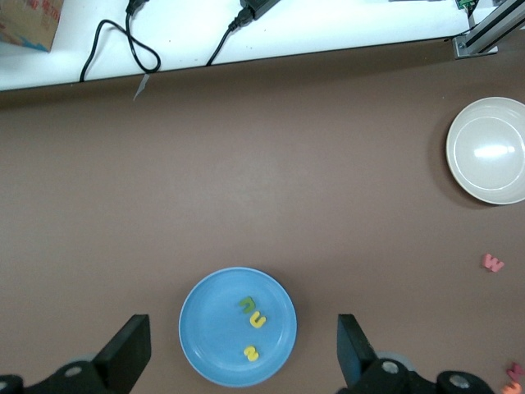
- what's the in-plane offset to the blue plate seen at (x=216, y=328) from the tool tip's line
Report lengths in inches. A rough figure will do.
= 3 left, then 8 down
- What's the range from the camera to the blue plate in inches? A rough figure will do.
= 22
